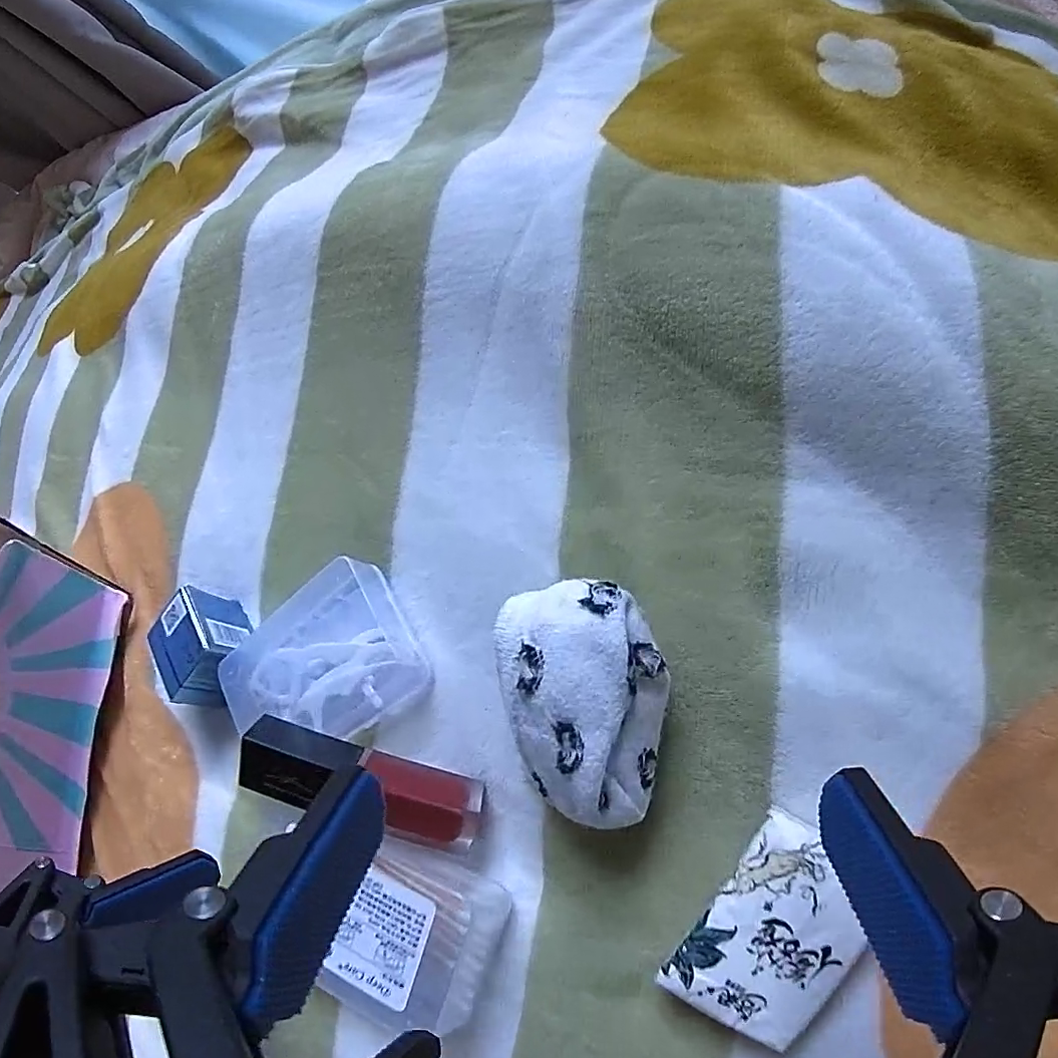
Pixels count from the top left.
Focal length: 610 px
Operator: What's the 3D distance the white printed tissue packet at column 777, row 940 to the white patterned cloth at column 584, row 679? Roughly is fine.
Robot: 9 cm
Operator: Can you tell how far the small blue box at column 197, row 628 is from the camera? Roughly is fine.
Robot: 21 cm
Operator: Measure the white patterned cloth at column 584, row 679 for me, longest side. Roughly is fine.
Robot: 7 cm
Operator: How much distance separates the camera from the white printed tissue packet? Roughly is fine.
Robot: 15 cm
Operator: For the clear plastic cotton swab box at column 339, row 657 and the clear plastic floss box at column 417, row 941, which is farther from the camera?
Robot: the clear plastic cotton swab box
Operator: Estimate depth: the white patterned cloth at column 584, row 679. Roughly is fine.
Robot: 16 cm
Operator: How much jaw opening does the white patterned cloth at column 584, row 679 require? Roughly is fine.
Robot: 5 cm
